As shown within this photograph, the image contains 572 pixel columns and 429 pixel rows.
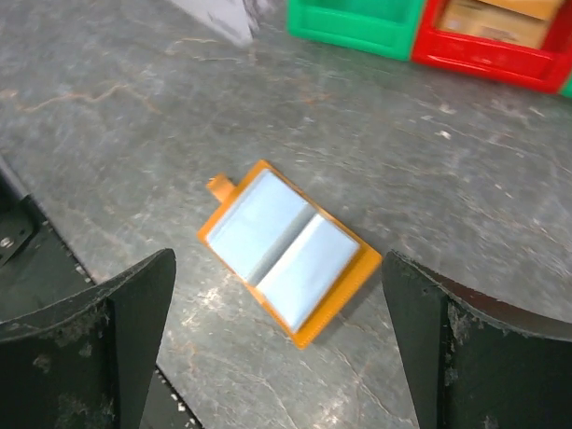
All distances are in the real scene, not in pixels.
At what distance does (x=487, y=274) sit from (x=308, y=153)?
0.192 metres

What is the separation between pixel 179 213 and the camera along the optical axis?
1.263 feet

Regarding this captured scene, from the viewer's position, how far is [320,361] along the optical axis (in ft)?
1.068

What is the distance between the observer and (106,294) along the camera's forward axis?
3.82 inches

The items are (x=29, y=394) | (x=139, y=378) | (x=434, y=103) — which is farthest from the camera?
(x=434, y=103)

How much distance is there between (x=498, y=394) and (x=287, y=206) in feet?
0.903

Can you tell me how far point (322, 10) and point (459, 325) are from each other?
327 millimetres

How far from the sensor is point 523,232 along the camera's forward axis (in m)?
0.304

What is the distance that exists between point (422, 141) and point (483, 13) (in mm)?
128

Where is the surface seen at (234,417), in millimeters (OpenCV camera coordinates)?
(-47, 188, 335)

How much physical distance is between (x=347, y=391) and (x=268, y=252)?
0.457ft

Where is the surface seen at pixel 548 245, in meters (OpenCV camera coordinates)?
(0.214, 0.026, 0.298)

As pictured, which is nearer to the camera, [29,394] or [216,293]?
[29,394]

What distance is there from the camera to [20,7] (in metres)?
0.501

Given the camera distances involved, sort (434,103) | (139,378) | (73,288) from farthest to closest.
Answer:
(73,288)
(434,103)
(139,378)

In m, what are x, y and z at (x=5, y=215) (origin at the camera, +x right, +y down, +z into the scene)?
(-0.338, 0.002, 0.432)

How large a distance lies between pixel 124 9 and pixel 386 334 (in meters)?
0.484

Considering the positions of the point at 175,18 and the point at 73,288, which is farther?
the point at 175,18

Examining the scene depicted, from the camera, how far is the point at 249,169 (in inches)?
14.72

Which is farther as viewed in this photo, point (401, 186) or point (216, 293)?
point (216, 293)

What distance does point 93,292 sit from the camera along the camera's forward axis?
3.88 inches

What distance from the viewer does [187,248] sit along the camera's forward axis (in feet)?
1.232

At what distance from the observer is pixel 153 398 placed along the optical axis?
355 mm
